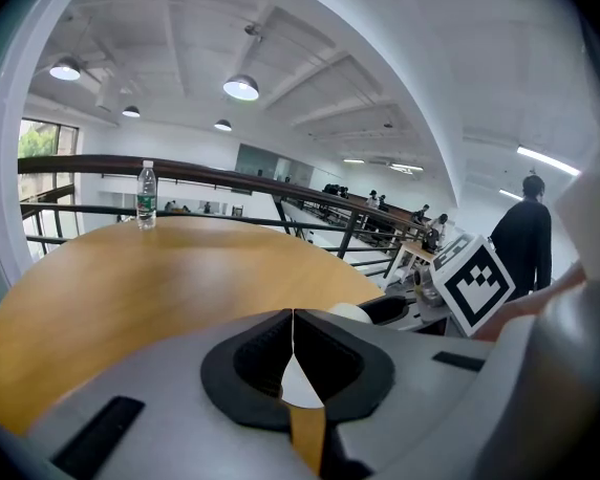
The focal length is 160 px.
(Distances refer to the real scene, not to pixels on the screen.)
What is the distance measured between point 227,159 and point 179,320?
6.427 m

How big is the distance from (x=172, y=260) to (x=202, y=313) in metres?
0.194

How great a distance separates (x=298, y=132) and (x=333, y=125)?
5.775 ft

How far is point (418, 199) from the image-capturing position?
515.3cm

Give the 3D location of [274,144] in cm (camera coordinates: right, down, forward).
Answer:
(-101.0, -387.5, 568.3)

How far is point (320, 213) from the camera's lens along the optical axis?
574.1 centimetres

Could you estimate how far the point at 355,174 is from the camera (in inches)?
248.65

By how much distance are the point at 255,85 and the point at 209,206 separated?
16.054ft

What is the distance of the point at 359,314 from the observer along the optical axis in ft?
0.633

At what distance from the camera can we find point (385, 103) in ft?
8.826

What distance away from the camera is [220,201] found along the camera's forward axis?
5.521 meters

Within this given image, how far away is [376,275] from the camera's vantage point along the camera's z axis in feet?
6.609

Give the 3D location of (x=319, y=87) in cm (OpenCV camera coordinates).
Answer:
(55.3, -390.1, 304.5)

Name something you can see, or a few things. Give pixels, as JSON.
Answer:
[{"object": "clear water bottle", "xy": [145, 196]}]

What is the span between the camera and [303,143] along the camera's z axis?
6.110 m

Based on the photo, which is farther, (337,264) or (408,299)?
(337,264)

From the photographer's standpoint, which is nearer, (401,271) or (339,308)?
(339,308)

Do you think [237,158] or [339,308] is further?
[237,158]
